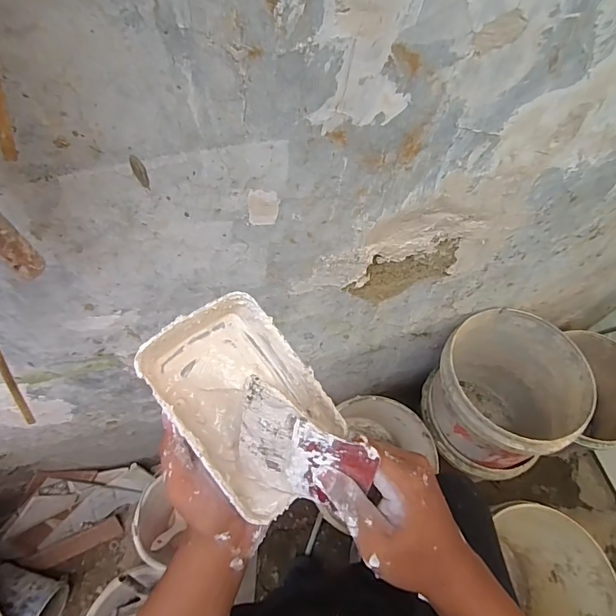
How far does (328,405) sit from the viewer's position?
15.35 inches

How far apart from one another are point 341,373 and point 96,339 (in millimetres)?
622

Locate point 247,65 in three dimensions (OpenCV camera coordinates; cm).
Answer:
(-5.2, -21.0, 36.3)

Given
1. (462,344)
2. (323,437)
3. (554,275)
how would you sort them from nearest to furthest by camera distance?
(323,437) < (554,275) < (462,344)

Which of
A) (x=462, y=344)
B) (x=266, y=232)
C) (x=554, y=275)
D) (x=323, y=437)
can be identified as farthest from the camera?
(x=462, y=344)

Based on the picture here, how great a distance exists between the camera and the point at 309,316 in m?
0.813

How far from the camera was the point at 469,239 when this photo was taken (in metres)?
0.722

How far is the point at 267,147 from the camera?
444 millimetres

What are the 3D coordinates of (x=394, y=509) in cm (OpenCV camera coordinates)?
(6.0, 13.6, 29.6)

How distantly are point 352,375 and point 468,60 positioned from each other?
0.871m

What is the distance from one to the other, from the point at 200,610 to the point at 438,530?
0.640 ft

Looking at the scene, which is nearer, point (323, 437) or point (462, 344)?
point (323, 437)

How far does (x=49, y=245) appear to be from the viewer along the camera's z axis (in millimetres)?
494

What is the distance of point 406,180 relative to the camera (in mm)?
545

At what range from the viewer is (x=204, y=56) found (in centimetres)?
34.8

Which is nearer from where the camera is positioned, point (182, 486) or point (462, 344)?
point (182, 486)

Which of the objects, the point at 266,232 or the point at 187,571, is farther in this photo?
the point at 266,232

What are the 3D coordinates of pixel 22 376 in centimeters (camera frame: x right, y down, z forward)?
(-45.8, 11.0, 72.0)

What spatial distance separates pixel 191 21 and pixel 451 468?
3.548 feet

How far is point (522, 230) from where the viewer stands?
0.742 metres

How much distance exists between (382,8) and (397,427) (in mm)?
1109

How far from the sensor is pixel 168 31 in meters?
0.325

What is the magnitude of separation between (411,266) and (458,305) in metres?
0.254
